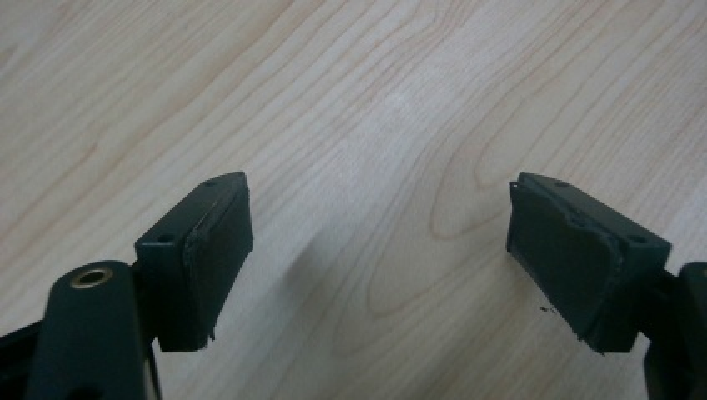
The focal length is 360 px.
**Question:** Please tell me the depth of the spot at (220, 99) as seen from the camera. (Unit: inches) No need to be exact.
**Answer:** Around 6 inches.

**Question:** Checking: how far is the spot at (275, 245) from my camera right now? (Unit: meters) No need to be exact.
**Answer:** Approximately 0.12 meters.

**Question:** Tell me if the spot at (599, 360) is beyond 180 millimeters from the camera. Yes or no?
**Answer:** no

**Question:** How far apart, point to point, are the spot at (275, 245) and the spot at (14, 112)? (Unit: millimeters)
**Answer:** Roughly 151 millimeters in a straight line.

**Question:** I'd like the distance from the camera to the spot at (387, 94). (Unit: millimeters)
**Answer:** It's 135 millimeters away.

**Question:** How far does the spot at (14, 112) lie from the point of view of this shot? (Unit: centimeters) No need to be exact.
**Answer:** Approximately 17 centimeters.

